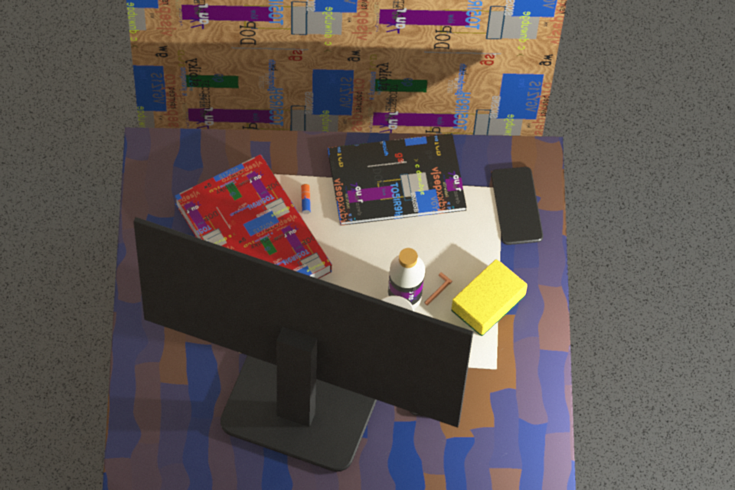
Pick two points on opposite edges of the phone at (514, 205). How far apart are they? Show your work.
Physical size ≈ 6.7 cm
Edges: (497, 209), (536, 202)
Size in pixels = sqrt((536 - 497)^2 + (209 - 202)^2) = 40 px
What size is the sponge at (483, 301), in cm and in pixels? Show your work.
Physical size ≈ 11.4 cm
Edges: (463, 321), (514, 273)
Size in pixels = sqrt((514 - 463)^2 + (321 - 273)^2) = 70 px
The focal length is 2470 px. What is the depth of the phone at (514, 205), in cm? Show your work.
Distance = focal length * physical size / size in pixels = 2470 * 6.7 / 40 = 413.7 cm
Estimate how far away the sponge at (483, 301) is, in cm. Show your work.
Distance = focal length * physical size / size in pixels = 2470 * 11.4 / 70 = 402.3 cm
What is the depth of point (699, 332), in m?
4.801
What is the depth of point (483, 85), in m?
4.493
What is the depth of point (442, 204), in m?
4.081
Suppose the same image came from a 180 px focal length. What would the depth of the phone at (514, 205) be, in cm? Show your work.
Distance = focal length * physical size / size in pixels = 180 * 6.7 / 40 = 30.1 cm
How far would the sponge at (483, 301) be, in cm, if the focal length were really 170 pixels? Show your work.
Distance = focal length * physical size / size in pixels = 170 * 11.4 / 70 = 27.7 cm
